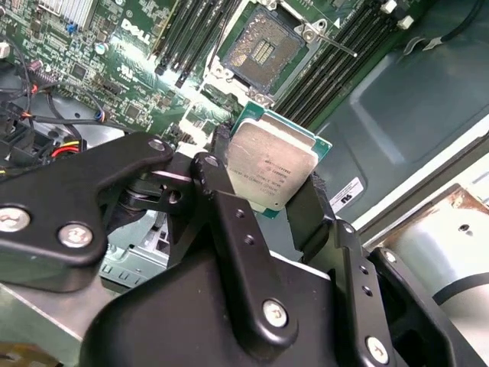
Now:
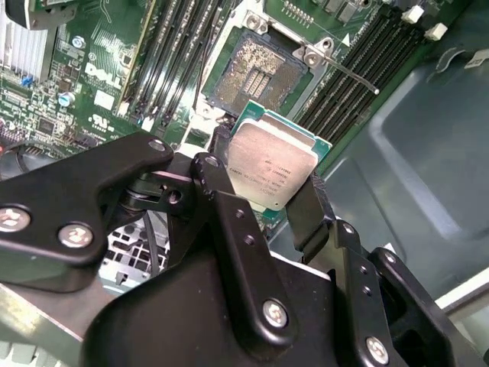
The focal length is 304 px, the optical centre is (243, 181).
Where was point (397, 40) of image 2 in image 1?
[376, 27]
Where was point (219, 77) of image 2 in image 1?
[233, 43]
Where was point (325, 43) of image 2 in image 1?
[320, 24]
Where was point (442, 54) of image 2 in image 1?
[409, 42]
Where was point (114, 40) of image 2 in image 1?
[150, 2]
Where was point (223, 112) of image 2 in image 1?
[233, 73]
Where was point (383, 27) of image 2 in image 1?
[366, 15]
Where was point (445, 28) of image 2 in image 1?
[412, 20]
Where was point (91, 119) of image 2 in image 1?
[119, 69]
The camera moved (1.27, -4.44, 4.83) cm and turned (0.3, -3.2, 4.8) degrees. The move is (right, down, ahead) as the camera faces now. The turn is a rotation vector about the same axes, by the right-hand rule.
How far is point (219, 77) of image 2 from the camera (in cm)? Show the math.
In image 1: (233, 43)
Lens distortion: small
Without the rotation = (233, 43) rotated by (-0.3, 3.2, -4.8) degrees = (239, 46)
Parallax in y = 46 − 77 = -31 px
Pixels from centre = 46 − 181 = -135 px
Depth = (focal length × move down − pixels from centre × move ahead) ÷ parallax = (304 × (-4.44) − (-135) × 4.83) ÷ (-31) = (-1349.76 − (-652.05)) ÷ (-31) = -697.71 ÷ (-31) = 22.5 cm
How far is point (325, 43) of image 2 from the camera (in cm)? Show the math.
In image 1: (320, 24)
Lens distortion: small
Without the rotation = (320, 24) rotated by (-0.3, 3.2, -4.8) degrees = (324, 17)
Parallax in y = 17 − 43 = -26 px
Pixels from centre = 17 − 181 = -164 px
Depth = (focal length × move down − pixels from centre × move ahead) ÷ parallax = (304 × (-4.44) − (-164) × 4.83) ÷ (-26) = (-1349.76 − (-792.12)) ÷ (-26) = -557.64 ÷ (-26) = 21.4 cm
